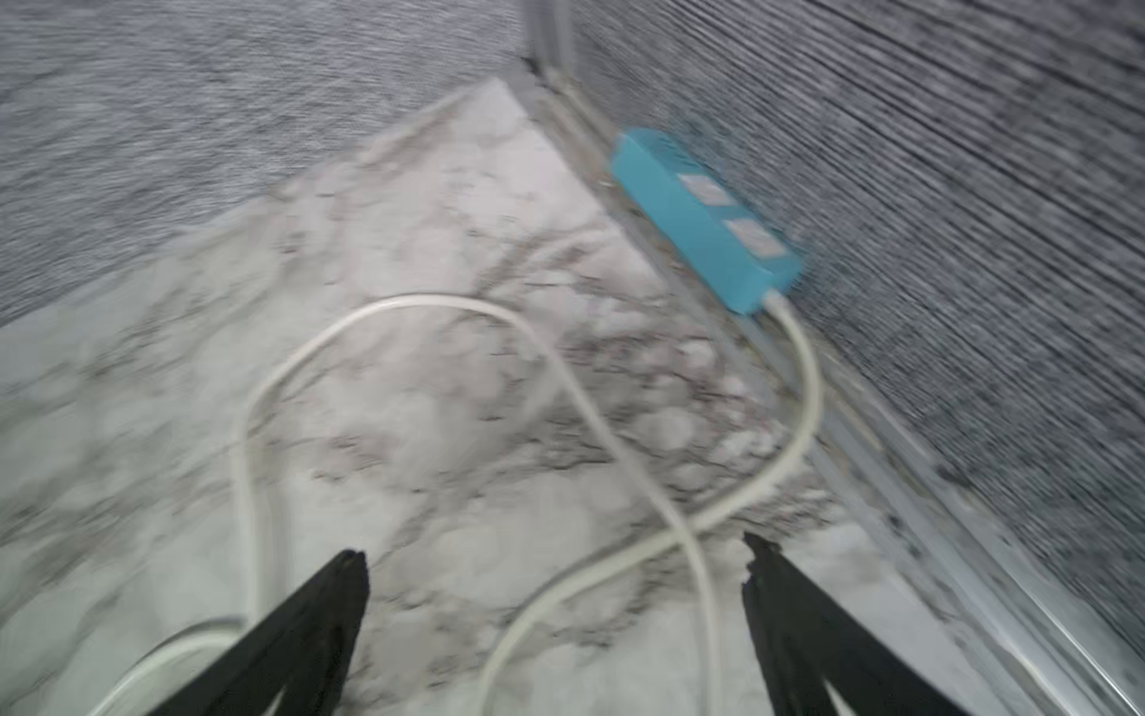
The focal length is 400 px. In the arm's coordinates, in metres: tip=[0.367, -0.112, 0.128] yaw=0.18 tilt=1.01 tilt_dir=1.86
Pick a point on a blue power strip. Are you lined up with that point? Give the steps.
Blue power strip: at (737, 252)
Spot straight below the gripper: (608, 593)
Error right in the image: about 0.093 m
Error up in the image: about 0.178 m
Image right, in the arm's axes = (cos(yaw), sin(yaw)) = (cos(0.18), sin(0.18)) = (0.984, 0.179)
Image up, in the arm's axes = (-sin(yaw), cos(yaw)) = (-0.179, 0.984)
Move = error right * image right + error up * image up = 0.093 * (0.984, 0.179) + 0.178 * (-0.179, 0.984) = (0.060, 0.192) m
Goal = tip + move = (0.367, -0.112) + (0.060, 0.192) = (0.427, 0.080) m
Length of the move = sqrt(0.060^2 + 0.192^2) = 0.201 m
Lined up (within 0.02 m)? 0.201 >= 0.02, so no
